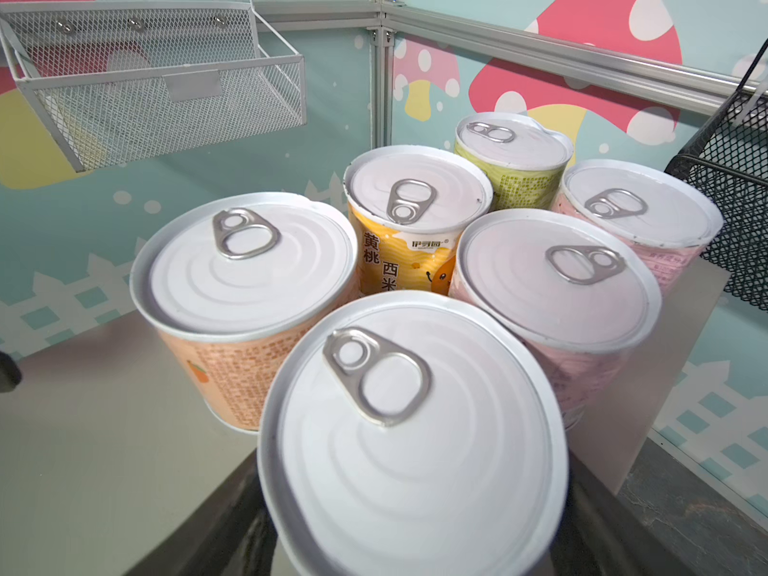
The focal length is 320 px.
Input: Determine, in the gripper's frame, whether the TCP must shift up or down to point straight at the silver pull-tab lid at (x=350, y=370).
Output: up
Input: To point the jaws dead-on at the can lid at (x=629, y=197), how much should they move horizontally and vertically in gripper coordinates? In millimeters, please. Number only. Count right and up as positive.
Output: [115, 46]
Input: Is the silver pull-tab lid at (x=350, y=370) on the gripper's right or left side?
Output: left
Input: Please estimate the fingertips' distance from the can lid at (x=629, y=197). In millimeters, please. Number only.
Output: 162
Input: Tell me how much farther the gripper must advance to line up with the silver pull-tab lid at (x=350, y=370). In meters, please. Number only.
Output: 0.008
